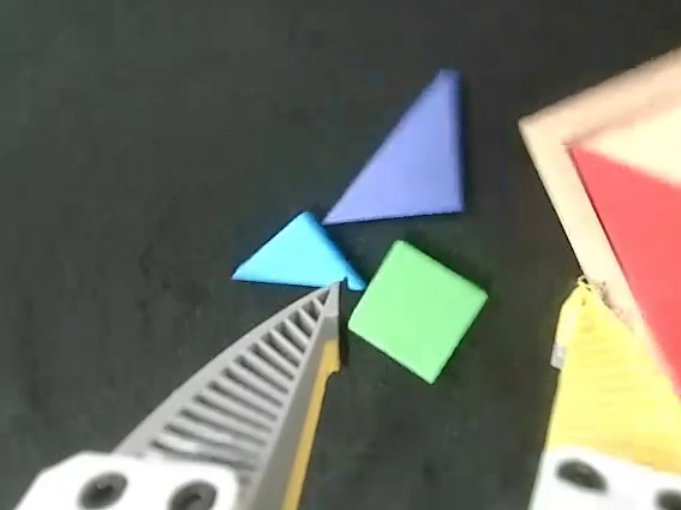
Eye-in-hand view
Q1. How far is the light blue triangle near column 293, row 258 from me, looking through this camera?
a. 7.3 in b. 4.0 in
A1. a

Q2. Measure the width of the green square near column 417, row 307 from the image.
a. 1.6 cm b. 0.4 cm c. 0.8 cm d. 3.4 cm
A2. d

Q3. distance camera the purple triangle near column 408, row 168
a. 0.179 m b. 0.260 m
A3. a

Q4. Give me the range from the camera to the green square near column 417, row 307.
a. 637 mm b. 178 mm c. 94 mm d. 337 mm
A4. b

